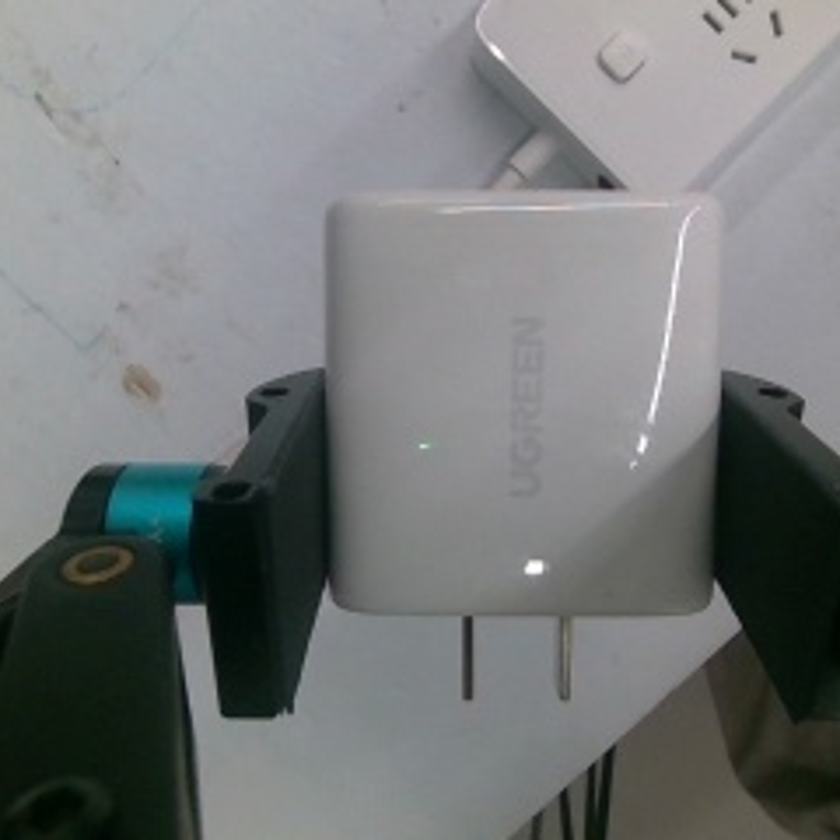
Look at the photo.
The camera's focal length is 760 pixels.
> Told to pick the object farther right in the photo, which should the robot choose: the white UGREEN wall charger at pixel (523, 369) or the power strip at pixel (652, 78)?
the power strip
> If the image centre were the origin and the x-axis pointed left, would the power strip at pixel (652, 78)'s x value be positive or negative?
negative
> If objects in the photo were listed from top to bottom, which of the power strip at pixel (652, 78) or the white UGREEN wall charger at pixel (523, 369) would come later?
the white UGREEN wall charger
